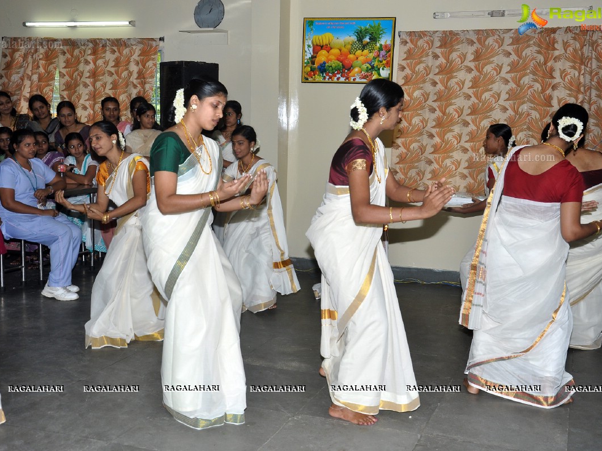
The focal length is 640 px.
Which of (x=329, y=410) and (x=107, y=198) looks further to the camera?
(x=107, y=198)

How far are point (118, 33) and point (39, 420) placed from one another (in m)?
5.00

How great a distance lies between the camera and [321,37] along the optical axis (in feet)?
19.7

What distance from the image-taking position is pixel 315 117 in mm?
6178

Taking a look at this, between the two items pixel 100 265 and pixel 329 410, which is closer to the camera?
pixel 329 410

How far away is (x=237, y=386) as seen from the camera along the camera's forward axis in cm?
296

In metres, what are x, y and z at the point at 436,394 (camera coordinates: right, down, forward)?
(0.72, 0.89, 3.37)

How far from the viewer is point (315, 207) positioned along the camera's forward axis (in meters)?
6.29

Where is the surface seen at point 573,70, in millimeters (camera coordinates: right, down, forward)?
(2288, -1303, 5333)

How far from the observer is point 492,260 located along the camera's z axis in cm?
334

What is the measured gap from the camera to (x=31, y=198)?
552 cm

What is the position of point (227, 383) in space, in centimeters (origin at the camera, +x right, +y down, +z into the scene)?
(-34, 73, 296)

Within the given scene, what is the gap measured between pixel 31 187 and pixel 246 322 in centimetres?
233

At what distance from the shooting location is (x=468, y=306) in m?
3.43

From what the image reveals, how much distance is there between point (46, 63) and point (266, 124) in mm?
2797

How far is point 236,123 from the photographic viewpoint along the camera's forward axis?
5.69m

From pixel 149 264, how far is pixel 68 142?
3.96m

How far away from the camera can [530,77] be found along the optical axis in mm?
5460

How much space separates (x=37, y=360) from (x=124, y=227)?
973mm

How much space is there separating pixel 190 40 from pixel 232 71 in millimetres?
642

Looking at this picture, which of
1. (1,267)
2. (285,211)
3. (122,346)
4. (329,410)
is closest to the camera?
(329,410)

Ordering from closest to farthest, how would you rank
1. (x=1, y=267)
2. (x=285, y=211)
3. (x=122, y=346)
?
(x=122, y=346) → (x=1, y=267) → (x=285, y=211)
